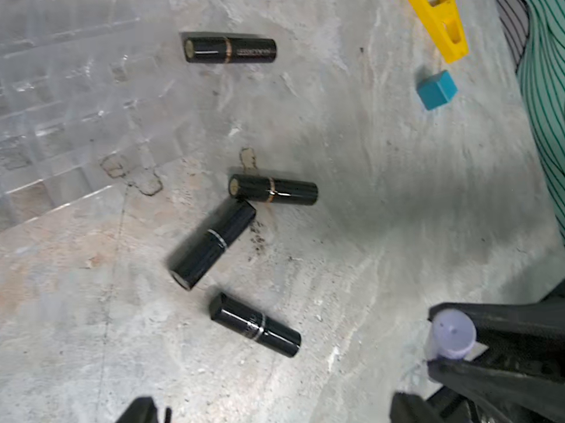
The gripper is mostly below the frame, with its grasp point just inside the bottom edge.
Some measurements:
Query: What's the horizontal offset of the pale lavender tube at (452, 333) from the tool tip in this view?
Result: Right by 84mm
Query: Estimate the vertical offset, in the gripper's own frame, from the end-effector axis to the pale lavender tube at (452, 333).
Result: Down by 54mm
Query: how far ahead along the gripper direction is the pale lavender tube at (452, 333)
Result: Around 78mm
